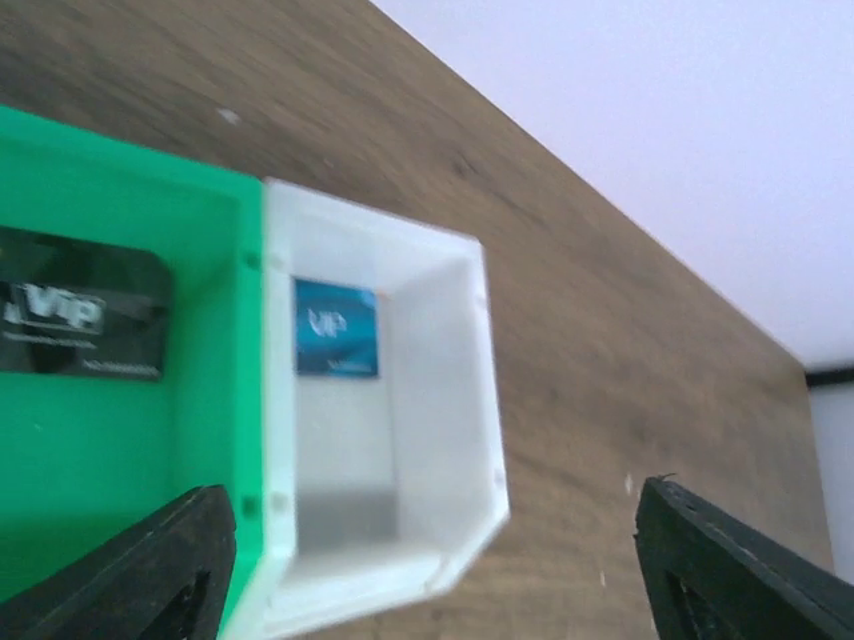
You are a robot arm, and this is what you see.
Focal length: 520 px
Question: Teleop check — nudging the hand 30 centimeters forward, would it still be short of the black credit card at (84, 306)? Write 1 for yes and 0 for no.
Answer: 0

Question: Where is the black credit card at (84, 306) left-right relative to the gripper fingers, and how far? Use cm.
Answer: 14.8 centimeters left.

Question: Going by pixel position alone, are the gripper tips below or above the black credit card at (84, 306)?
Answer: Below.

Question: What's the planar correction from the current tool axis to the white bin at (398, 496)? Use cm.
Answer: 2.0 centimeters left, then 14.5 centimeters down.

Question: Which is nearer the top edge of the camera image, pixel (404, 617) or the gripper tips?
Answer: The gripper tips.

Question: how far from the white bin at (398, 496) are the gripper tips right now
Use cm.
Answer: About 21.6 centimeters.

